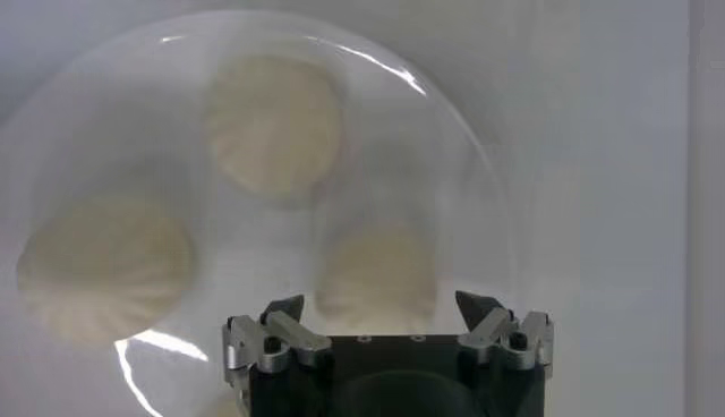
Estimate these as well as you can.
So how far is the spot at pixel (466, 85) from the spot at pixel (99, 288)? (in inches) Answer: around 10.5 inches
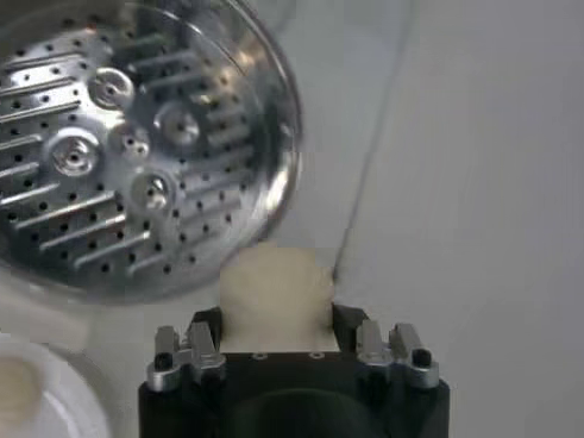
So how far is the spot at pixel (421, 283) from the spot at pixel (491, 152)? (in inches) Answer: around 12.0 inches
